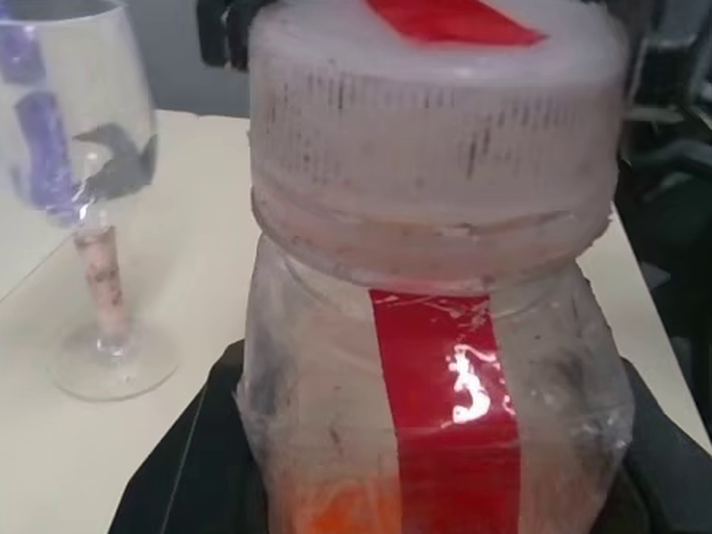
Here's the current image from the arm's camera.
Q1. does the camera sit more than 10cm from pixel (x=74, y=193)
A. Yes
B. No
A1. A.

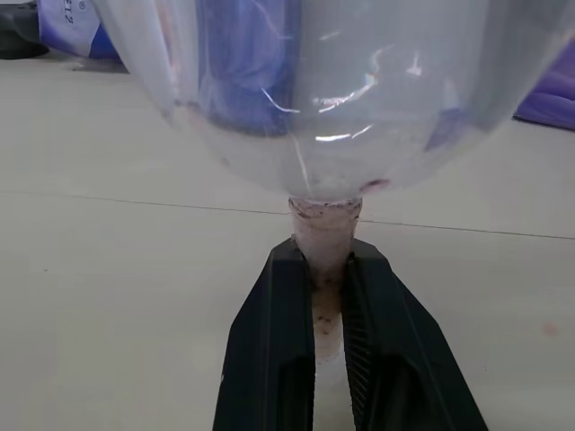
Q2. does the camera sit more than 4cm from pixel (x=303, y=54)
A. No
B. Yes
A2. B.

